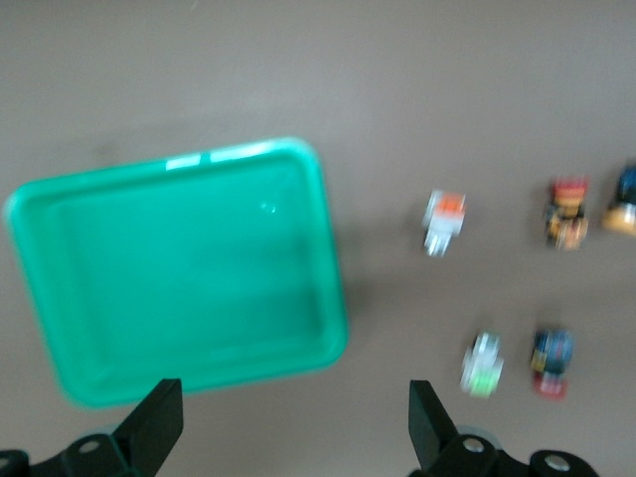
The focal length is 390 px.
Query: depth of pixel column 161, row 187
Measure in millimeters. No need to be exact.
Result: 429
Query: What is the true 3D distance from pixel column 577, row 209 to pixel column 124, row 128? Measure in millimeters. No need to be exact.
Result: 522
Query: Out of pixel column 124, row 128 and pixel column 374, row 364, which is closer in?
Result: pixel column 124, row 128
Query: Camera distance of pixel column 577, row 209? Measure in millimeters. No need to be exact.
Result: 445
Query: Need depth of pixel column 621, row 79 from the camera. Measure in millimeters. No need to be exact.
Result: 441
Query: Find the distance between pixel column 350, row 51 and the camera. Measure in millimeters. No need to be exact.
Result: 418
